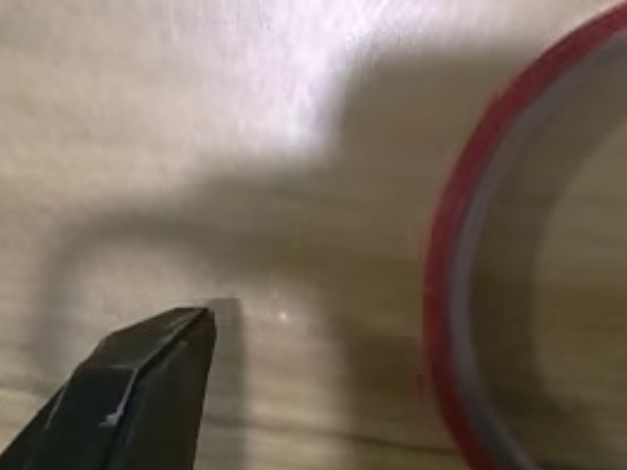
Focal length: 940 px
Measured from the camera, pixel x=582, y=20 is 0.14m away.
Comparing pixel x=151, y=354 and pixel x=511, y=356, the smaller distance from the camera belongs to pixel x=151, y=354.
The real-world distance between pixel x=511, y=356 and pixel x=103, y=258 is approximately 0.06m.
